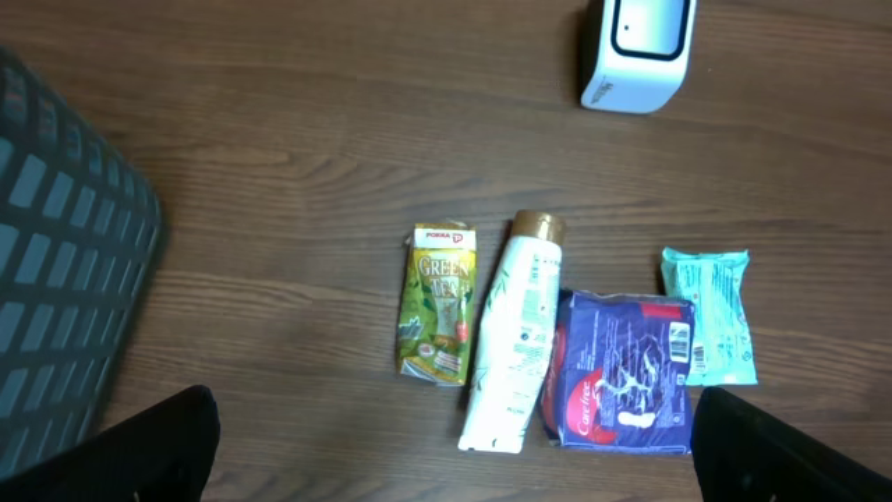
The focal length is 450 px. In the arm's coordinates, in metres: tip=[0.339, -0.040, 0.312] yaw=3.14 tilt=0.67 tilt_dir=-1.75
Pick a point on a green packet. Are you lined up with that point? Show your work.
Green packet: at (441, 267)
Going straight down, the gripper lands at: (397, 361)
Offset right in the picture ≈ 0.032 m
Offset up in the picture ≈ 0.077 m
Picture right, in the arm's axes = (cos(yaw), sin(yaw)) = (cos(3.14), sin(3.14)) = (-1.000, 0.002)
Picture up, in the arm's axes = (-sin(yaw), cos(yaw)) = (-0.002, -1.000)
Move = offset right · picture right + offset up · picture up = 0.032 · (-1.000, 0.002) + 0.077 · (-0.002, -1.000) = (-0.032, -0.077) m
Goal = tip + move = (0.339, -0.040) + (-0.032, -0.077) = (0.307, -0.117) m
Length of the move = √((-0.032)² + (-0.077)²) = 0.083 m
Lined up (within 0.02 m)? 0.083 ≥ 0.02, so no
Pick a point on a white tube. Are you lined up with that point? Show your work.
White tube: at (516, 336)
Going straight down, the gripper lands at: (397, 361)
Offset right in the picture ≈ 0.100 m
Offset up in the picture ≈ 0.021 m
Picture right, in the arm's axes = (cos(yaw), sin(yaw)) = (cos(3.14), sin(3.14)) = (-1.000, 0.002)
Picture up, in the arm's axes = (-sin(yaw), cos(yaw)) = (-0.002, -1.000)
Move = offset right · picture right + offset up · picture up = 0.100 · (-1.000, 0.002) + 0.021 · (-0.002, -1.000) = (-0.100, -0.021) m
Goal = tip + move = (0.339, -0.040) + (-0.100, -0.021) = (0.239, -0.061) m
Length of the move = √((-0.100)² + (-0.021)²) = 0.102 m
Lined up (within 0.02 m)? 0.102 ≥ 0.02, so no
